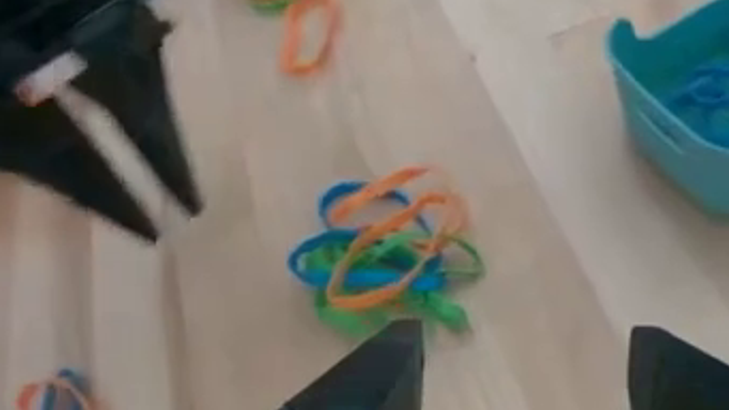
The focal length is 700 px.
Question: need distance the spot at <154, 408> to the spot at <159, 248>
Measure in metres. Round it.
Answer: Roughly 0.09 m.

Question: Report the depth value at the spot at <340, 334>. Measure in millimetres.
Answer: Looks like 323 mm.

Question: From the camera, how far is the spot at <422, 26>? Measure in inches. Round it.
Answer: Its depth is about 17 in.

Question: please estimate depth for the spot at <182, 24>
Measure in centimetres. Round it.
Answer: Somewhere near 50 cm.

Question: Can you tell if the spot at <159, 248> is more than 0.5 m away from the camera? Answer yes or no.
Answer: No

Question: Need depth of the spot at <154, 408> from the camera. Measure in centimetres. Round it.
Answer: Its depth is about 33 cm.

